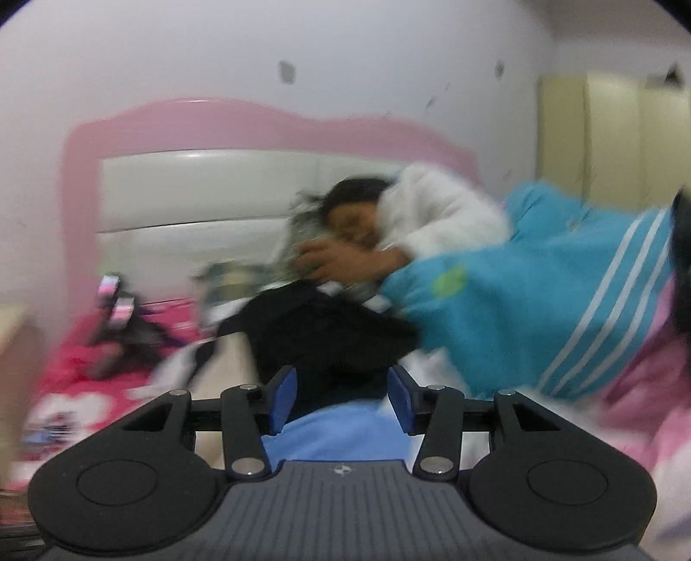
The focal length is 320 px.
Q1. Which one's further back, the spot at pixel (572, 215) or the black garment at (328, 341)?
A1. The spot at pixel (572, 215).

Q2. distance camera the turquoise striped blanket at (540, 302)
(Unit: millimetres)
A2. 281 millimetres.

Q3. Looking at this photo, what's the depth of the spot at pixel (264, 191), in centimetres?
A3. 79.7 centimetres.

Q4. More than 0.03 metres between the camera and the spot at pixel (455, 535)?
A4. Yes.

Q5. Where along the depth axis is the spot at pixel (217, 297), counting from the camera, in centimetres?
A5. 66.1 centimetres.

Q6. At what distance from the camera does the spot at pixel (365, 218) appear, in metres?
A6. 0.696 metres.

